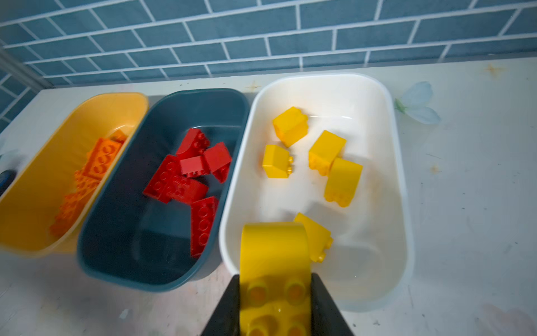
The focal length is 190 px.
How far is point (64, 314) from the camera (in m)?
0.242
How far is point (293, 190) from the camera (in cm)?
25.4
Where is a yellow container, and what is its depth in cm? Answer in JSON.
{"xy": [60, 159], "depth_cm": 31.7}
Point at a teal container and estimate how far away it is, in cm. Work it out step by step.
Location: (133, 249)
Endpoints: (142, 289), (179, 91)
Size in the image = √((179 − 142)² + (289 − 91)²) = 201 px
Actual size ≈ 25.1 cm
Distance from the camera = focal length × actual size / size in the image = 190 × 25.1 / 201 = 23.7 cm
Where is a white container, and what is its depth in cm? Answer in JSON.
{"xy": [345, 102], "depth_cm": 27.0}
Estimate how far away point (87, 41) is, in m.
0.437
